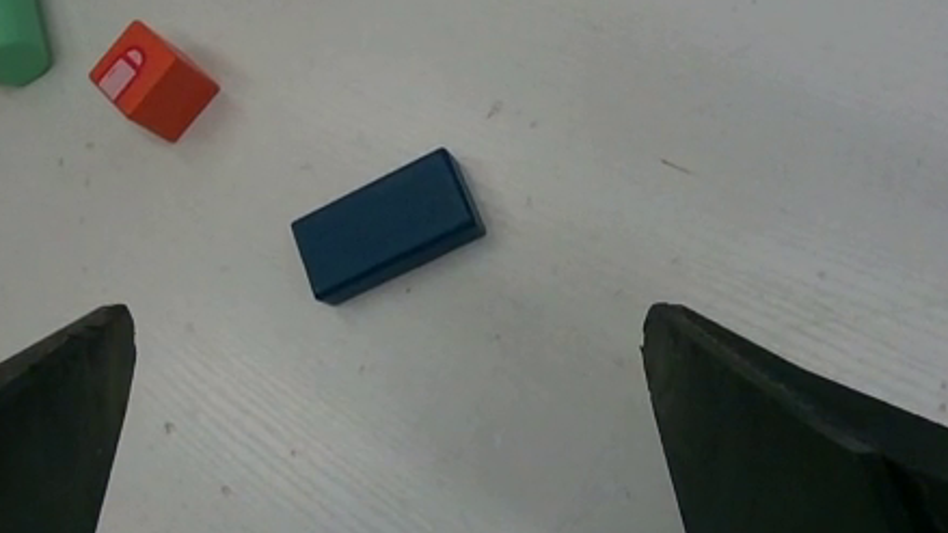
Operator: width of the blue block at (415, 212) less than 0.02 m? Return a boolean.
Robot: False
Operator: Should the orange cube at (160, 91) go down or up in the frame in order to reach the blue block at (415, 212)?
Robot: Down.
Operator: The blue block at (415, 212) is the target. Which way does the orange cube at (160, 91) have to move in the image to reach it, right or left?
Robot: Right.
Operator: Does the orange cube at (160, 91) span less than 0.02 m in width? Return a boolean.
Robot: False
